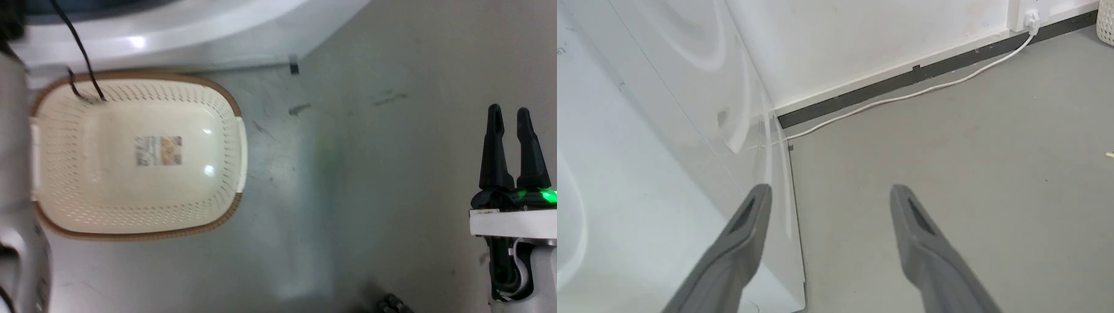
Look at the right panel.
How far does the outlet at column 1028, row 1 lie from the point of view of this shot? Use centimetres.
Its depth is about 74.8 centimetres.
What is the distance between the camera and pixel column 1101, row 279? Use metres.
Roughly 0.405 metres from the viewpoint.
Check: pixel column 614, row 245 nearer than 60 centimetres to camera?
yes
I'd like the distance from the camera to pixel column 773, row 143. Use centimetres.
Close to 62.7 centimetres.
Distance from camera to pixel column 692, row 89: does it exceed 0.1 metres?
yes
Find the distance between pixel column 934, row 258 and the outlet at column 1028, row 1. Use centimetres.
They're about 89.1 centimetres apart.
